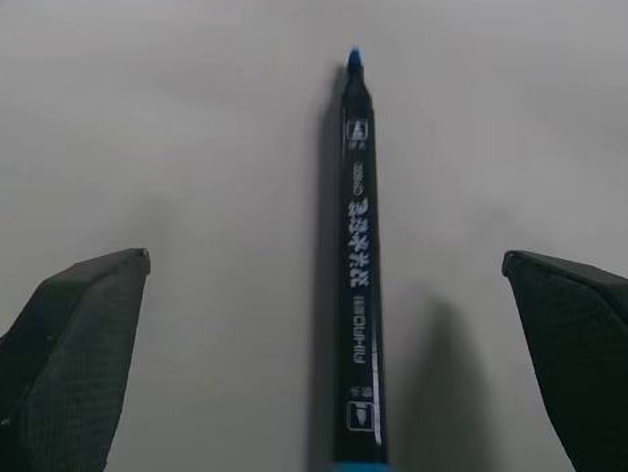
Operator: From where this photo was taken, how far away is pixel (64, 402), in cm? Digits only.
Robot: 6.3
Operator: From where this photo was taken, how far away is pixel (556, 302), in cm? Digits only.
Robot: 8.5
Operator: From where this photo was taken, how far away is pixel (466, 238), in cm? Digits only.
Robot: 11.9
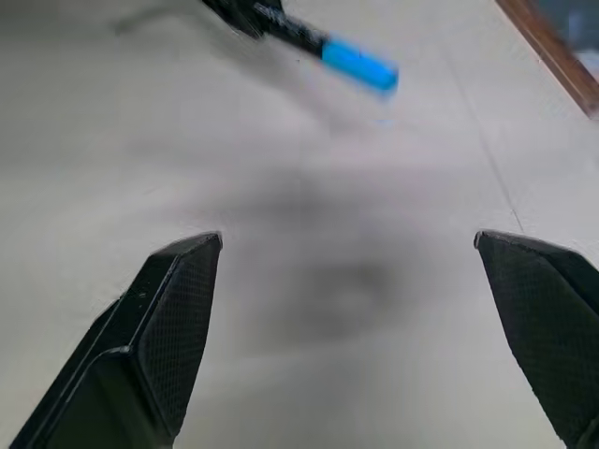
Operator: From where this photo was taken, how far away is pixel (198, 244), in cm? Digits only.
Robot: 8.8
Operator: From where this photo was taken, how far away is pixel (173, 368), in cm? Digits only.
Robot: 6.9
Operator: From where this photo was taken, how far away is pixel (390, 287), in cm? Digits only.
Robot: 21.0
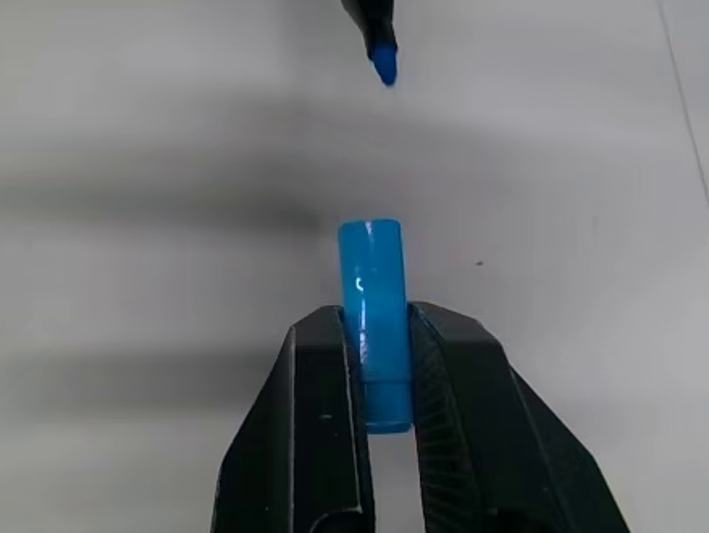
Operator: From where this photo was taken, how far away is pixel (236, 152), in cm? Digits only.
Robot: 17.3
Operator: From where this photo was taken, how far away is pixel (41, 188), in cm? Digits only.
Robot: 14.4
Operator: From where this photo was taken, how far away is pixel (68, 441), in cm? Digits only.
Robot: 12.9
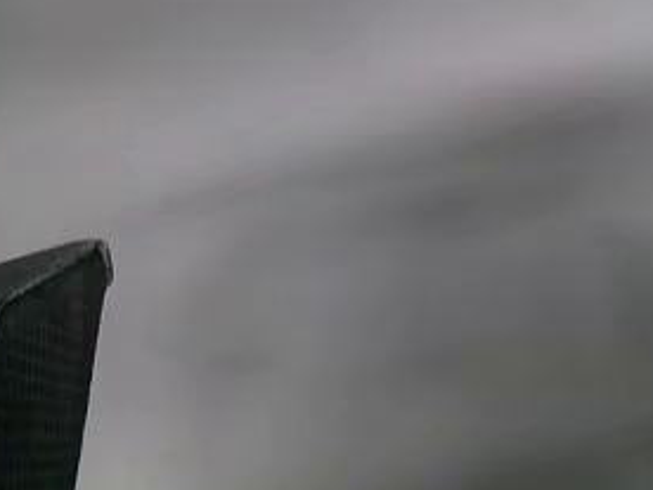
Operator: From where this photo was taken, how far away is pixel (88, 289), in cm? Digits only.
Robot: 9.6
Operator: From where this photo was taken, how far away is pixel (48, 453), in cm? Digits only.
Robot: 8.2
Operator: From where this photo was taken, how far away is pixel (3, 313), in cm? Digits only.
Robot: 7.4
